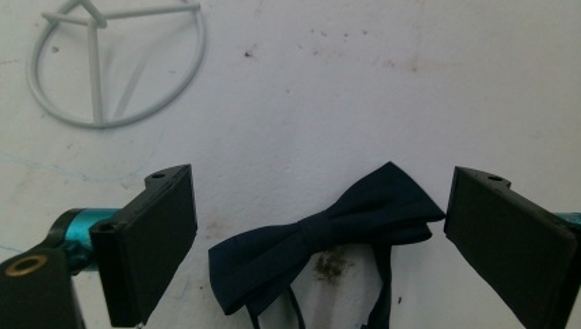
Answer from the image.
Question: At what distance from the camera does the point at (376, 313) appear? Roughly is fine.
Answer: 16 centimeters

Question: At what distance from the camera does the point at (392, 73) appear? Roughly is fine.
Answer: 21 centimeters

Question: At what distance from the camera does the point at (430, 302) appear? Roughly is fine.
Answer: 16 centimeters

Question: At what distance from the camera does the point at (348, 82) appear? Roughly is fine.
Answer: 21 centimeters

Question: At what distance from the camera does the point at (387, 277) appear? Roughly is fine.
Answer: 16 centimeters

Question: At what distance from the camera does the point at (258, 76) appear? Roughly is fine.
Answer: 21 centimeters

